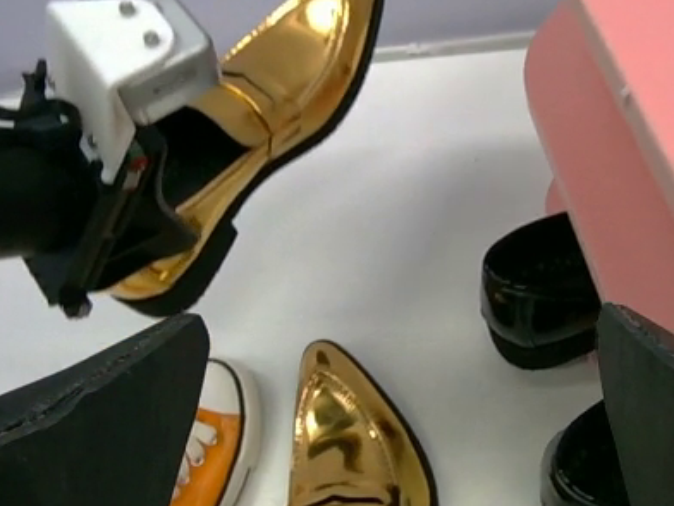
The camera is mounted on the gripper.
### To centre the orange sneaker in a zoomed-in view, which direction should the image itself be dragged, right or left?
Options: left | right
right

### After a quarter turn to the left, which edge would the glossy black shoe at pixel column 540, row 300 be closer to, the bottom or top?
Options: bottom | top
top

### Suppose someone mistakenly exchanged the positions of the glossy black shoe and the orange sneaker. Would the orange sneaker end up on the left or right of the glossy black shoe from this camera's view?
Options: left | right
right

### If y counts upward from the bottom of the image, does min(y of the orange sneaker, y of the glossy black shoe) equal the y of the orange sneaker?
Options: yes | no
yes

